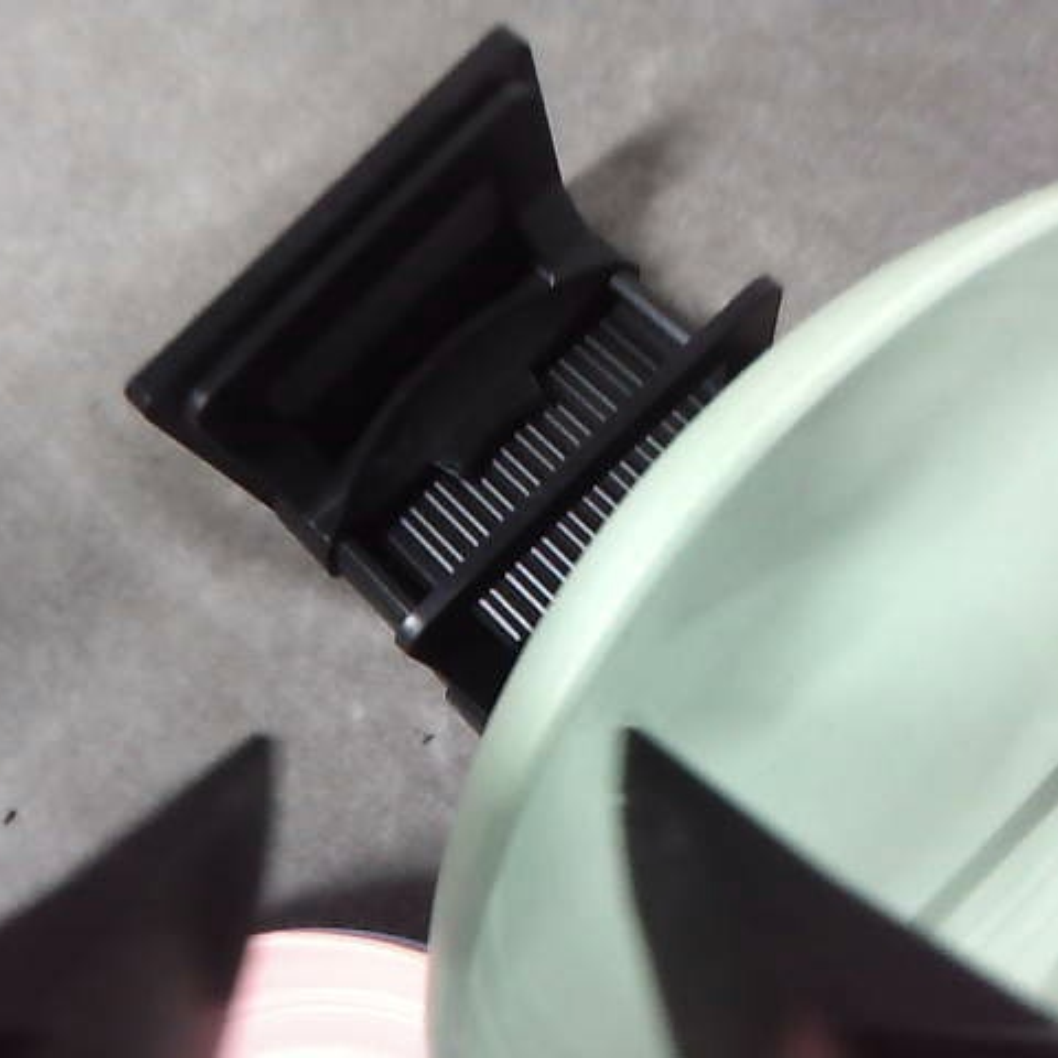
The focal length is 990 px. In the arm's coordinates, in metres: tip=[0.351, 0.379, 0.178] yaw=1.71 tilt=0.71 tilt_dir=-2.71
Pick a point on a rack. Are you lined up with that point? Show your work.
Rack: pixel (360, 375)
Where the gripper would land if it went straight down: (571, 802)
Offset right in the image ≈ -0.043 m
Offset up in the image ≈ 0.099 m
Image right, in the arm's axes = (cos(yaw), sin(yaw)) = (cos(1.71), sin(1.71)) = (-0.139, 0.990)
Image up, in the arm's axes = (-sin(yaw), cos(yaw)) = (-0.990, -0.139)
Move = offset right * image right + offset up * image up = -0.043 * (-0.139, 0.990) + 0.099 * (-0.990, -0.139) = (-0.092, -0.056) m
New position = tip + move = (0.351, 0.379) + (-0.092, -0.056) = (0.259, 0.323) m
Distance to move = sqrt((-0.092)^2 + (-0.056)^2) = 0.108 m
Lined up (within 0.02 m)? 0.108 >= 0.02, so no
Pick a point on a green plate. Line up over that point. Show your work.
Green plate: pixel (821, 598)
Where the gripper would land if it went straight down: (571, 802)
Offset right in the image ≈ 0.050 m
Offset up in the image ≈ 0.026 m
Image right, in the arm's axes = (cos(yaw), sin(yaw)) = (cos(1.71), sin(1.71)) = (-0.139, 0.990)
Image up, in the arm's axes = (-sin(yaw), cos(yaw)) = (-0.990, -0.139)
Move = offset right * image right + offset up * image up = 0.050 * (-0.139, 0.990) + 0.026 * (-0.990, -0.139) = (-0.033, 0.046) m
New position = tip + move = (0.351, 0.379) + (-0.033, 0.046) = (0.318, 0.425) m
Distance to move = sqrt((-0.033)^2 + 0.046^2) = 0.057 m
Lined up already (within 0.02 m)? 0.057 >= 0.02, so no
